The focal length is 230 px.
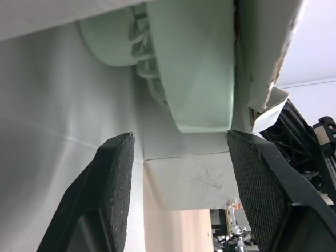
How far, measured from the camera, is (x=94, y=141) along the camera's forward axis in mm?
131

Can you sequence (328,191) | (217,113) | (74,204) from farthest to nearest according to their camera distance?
(328,191) → (217,113) → (74,204)

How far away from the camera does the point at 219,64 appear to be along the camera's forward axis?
0.230 feet

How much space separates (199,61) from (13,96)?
70mm

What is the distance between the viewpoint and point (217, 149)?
0.601 feet

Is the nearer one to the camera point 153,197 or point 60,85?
point 60,85

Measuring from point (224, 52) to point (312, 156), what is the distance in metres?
0.160

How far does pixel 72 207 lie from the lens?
0.062 meters

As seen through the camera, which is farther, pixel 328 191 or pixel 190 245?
pixel 190 245

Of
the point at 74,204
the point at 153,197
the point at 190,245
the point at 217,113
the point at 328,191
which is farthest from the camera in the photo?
the point at 190,245

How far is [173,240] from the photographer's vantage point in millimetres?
285

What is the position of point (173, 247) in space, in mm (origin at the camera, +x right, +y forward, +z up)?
(7, 278, -152)

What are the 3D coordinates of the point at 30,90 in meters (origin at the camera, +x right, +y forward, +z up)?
(-0.057, 0.092, 0.015)

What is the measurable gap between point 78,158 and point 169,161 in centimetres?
9.5

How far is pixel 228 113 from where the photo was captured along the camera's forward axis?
0.282 feet

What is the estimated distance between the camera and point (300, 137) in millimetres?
177

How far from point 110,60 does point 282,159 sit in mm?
113

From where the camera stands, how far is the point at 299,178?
0.207 ft

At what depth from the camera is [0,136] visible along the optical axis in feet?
0.254

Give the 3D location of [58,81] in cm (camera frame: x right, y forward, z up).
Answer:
(-5.3, 10.8, 2.1)

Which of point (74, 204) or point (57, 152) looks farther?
point (57, 152)

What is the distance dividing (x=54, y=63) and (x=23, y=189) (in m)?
0.058

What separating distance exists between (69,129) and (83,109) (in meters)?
0.017
